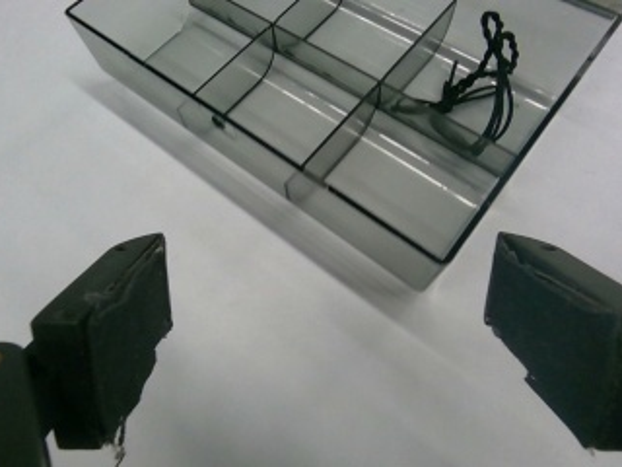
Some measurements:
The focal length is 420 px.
Prompt: please estimate depth for the box near <290, 107>
Give it in mm. A rough figure will do.
Response: Estimated at 198mm.

Prompt: The spot at pixel <39, 236> is how far from the camera, in mm? A rough figure will do.
Response: Roughly 179mm.

